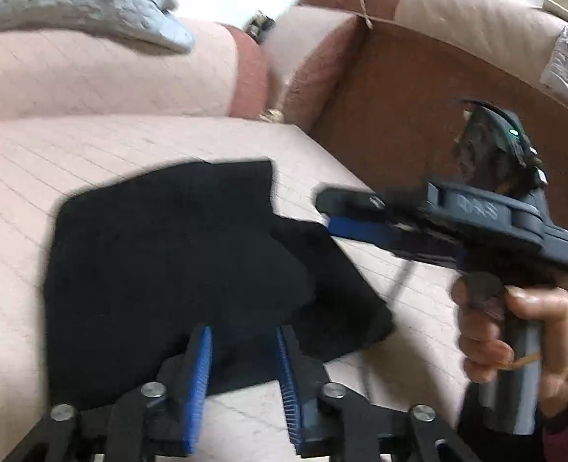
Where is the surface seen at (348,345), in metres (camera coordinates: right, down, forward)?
(0.049, 0.082, 0.206)

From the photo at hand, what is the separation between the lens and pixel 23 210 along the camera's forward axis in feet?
0.68

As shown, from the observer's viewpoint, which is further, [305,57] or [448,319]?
[305,57]

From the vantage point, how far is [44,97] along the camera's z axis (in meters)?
0.38

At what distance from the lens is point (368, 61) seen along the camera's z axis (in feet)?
2.11

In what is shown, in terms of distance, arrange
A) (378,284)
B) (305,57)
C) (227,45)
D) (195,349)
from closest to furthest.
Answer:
(195,349), (378,284), (227,45), (305,57)

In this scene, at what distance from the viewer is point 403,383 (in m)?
0.21

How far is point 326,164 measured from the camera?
57.2 centimetres

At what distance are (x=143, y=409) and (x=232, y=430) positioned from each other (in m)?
0.11

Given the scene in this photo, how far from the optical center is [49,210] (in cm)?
22.2

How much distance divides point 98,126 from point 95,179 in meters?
0.18

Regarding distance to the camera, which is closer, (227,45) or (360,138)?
(227,45)

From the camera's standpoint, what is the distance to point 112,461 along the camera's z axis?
0.04m

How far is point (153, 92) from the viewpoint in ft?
1.66

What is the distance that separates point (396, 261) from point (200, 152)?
306 millimetres

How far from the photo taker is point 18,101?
1.151ft

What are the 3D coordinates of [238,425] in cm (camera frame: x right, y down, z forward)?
(-2.3, 11.3, 14.8)

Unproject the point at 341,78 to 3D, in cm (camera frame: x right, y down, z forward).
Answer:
(16.0, -39.7, 70.6)

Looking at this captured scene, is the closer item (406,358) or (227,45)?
(406,358)

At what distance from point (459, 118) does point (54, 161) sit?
657mm

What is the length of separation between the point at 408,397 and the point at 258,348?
0.14 meters

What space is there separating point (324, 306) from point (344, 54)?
681 millimetres

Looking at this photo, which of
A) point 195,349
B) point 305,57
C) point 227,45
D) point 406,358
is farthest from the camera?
point 305,57
